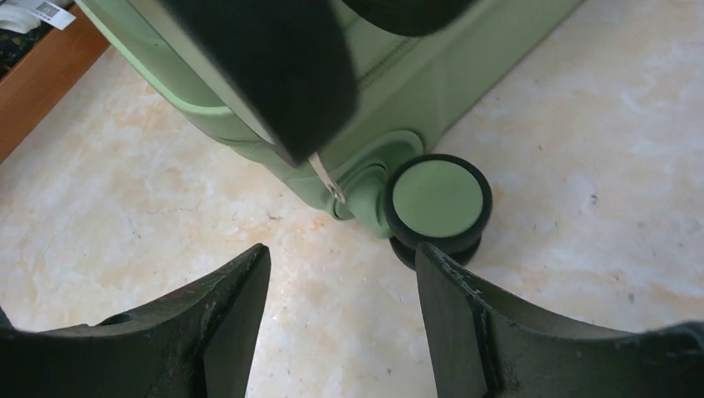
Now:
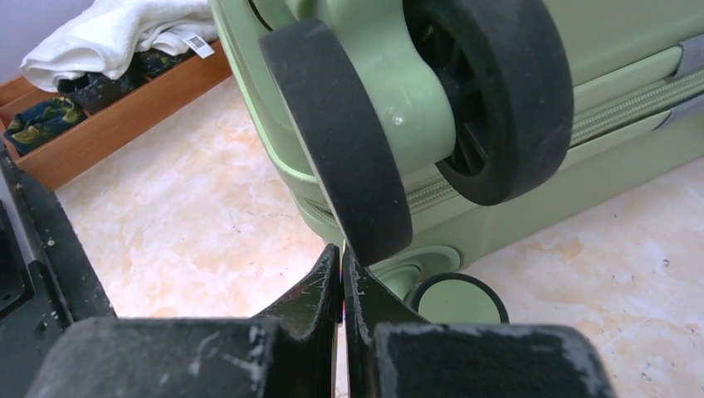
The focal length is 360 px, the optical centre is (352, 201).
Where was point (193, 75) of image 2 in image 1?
[64, 52]
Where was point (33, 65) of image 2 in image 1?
out of view
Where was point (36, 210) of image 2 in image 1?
out of view
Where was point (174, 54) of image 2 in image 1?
[25, 31]
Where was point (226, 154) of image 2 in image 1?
[118, 144]
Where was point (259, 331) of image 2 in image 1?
on the gripper
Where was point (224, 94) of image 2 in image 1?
[109, 66]
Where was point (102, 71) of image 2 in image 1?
out of view
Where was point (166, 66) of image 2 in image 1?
[23, 48]
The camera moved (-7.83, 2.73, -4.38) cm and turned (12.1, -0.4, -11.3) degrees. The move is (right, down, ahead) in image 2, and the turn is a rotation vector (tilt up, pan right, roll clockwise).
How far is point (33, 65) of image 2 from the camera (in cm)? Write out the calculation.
In image 1: out of view, so can't triangulate
Depth: about 44.7 cm
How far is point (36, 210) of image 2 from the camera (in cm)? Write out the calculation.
In image 1: out of view, so can't triangulate
Depth: about 42.3 cm
